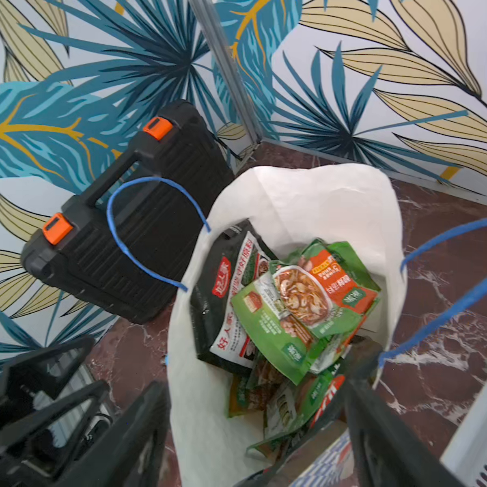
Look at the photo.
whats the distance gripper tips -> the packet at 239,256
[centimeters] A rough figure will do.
about 27 centimetres
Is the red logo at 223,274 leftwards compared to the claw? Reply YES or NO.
YES
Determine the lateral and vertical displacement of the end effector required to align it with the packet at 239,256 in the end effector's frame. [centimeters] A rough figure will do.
2 centimetres left, 9 centimetres down
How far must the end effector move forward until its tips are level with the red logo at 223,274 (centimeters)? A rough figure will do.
about 22 centimetres
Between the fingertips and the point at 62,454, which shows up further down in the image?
the point at 62,454
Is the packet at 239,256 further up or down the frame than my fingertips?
up
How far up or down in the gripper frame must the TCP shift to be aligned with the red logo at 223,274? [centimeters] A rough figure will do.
10 centimetres down
